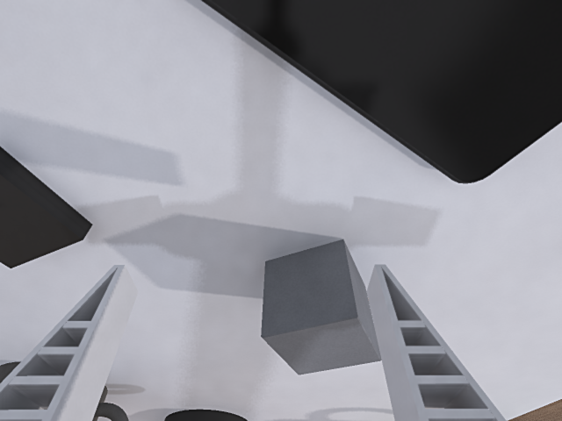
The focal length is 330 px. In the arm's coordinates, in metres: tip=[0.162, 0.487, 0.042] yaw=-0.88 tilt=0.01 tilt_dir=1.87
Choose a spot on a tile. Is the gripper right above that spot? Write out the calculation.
Tile: pixel (32, 216)
Going straight down, the gripper lands at: (258, 201)
Offset right in the picture ≈ -0.093 m
Offset up in the picture ≈ -0.001 m
Picture right, in the arm's axes = (cos(yaw), sin(yaw)) = (cos(-0.88), sin(-0.88)) = (0.637, -0.771)
Picture up, in the arm's axes = (-sin(yaw), cos(yaw)) = (0.771, 0.637)
Move = offset right · picture right + offset up · picture up = -0.093 · (0.637, -0.771) + (-0.001) · (0.771, 0.637) = (-0.060, 0.071) m
Goal = tip + move = (0.162, 0.487) + (-0.060, 0.071) = (0.102, 0.558) m
Length of the move = √((-0.060)² + 0.071²) = 0.093 m
Lined up (within 0.02 m)? 0.093 ≥ 0.02, so no
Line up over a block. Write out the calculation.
Block: pixel (318, 310)
Going straight down, the gripper lands at: (258, 201)
Offset right in the picture ≈ 0.025 m
Offset up in the picture ≈ -0.029 m
Picture right, in the arm's axes = (cos(yaw), sin(yaw)) = (cos(-0.88), sin(-0.88)) = (0.637, -0.771)
Picture up, in the arm's axes = (-sin(yaw), cos(yaw)) = (0.771, 0.637)
Move = offset right · picture right + offset up · picture up = 0.025 · (0.637, -0.771) + (-0.029) · (0.771, 0.637) = (-0.006, -0.038) m
Goal = tip + move = (0.162, 0.487) + (-0.006, -0.038) = (0.156, 0.449) m
Length of the move = √((-0.006)² + (-0.038)²) = 0.038 m
Lined up already (within 0.02 m)? 0.038 ≥ 0.02, so no
